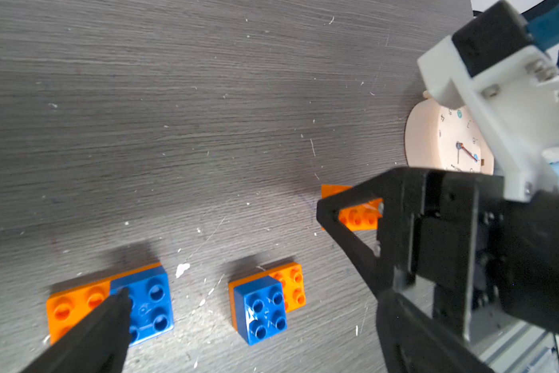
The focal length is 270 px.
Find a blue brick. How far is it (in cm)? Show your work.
Position in the image: (259, 304)
Endpoints: (235, 313), (284, 307)
Span in pixels = √((284 − 235)² + (313 − 307)²) = 49 px
True span ≈ 3.5 cm
Distance from the camera = focal length × true span ÷ span in pixels = 270 × 3.5 ÷ 49 = 19.3 cm
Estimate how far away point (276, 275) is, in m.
0.213
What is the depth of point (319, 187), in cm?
25.8
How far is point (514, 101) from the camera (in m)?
0.130
